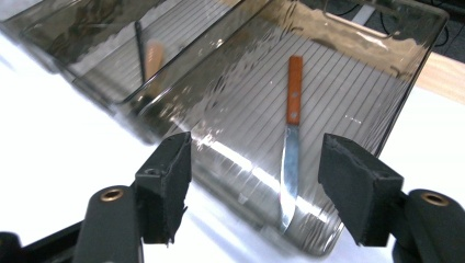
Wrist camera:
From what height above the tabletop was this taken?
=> The camera is at 22.3 centimetres.
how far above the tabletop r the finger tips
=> I'd estimate 12.2 centimetres.
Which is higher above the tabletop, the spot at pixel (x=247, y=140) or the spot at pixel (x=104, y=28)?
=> The spot at pixel (x=104, y=28) is higher.
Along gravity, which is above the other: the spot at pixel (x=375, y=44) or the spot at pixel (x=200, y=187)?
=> The spot at pixel (x=375, y=44) is higher.
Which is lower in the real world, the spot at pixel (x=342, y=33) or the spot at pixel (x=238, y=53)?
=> The spot at pixel (x=342, y=33) is lower.
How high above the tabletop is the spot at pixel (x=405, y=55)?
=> It's 2.2 centimetres up.
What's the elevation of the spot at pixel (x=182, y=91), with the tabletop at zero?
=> It's 3.8 centimetres up.
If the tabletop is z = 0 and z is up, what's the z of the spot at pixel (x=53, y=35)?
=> It's 5.9 centimetres up.
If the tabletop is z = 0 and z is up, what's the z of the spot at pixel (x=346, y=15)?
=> Its height is 3.4 centimetres.
